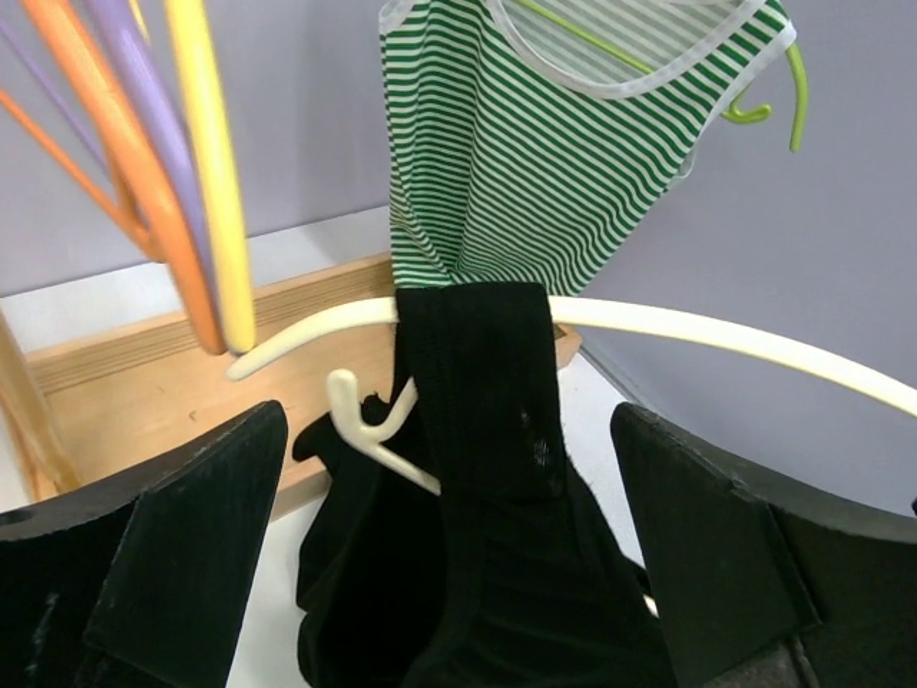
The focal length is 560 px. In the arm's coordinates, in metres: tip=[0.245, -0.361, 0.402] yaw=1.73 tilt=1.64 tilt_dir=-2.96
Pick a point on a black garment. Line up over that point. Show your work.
Black garment: pixel (497, 584)
Going straight down, the gripper lands at: (354, 660)
Gap right in the picture ≈ 0.043 m
Gap up in the picture ≈ -0.001 m
Picture right, in the arm's axes = (cos(yaw), sin(yaw)) = (cos(1.73), sin(1.73)) = (-0.159, 0.987)
Picture up, in the arm's axes = (-sin(yaw), cos(yaw)) = (-0.987, -0.159)
Move = gap right × picture right + gap up × picture up = 0.043 × (-0.159, 0.987) + (-0.001) × (-0.987, -0.159) = (-0.006, 0.043) m
Target = tip + move = (0.245, -0.361) + (-0.006, 0.043) = (0.239, -0.318) m
Distance to move = √((-0.006)² + 0.043²) = 0.043 m
Already lined up (within 0.02 m)? 0.043 ≥ 0.02, so no
